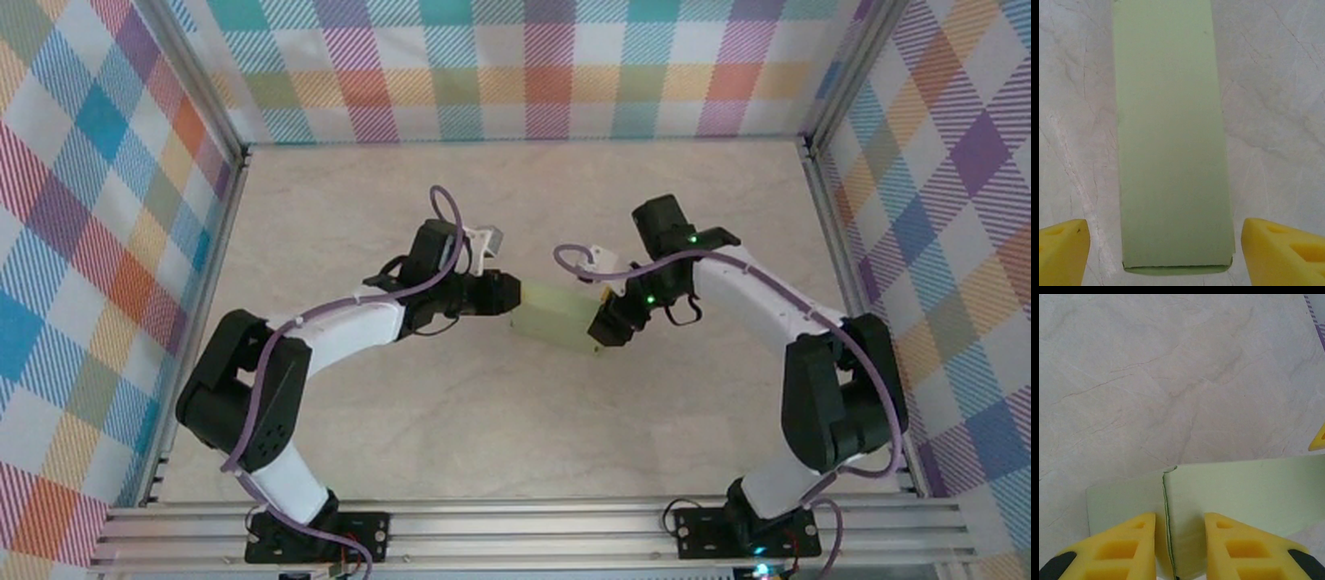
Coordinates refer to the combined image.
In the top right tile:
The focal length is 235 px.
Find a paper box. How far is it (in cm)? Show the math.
Position in the image: (1173, 137)
Opposite edges: (1118, 138), (1223, 134)
Span in the image = √((1223 − 1118)² + (138 − 134)²) = 105 px
True span ≈ 4.0 cm
Distance = focal length × true span / span in the image = 235 × 4.0 / 105 = 9.0 cm
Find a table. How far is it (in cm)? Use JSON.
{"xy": [1295, 119], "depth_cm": 18.0}
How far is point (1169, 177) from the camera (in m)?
0.087
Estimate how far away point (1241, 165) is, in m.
0.182
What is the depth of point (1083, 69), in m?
0.209
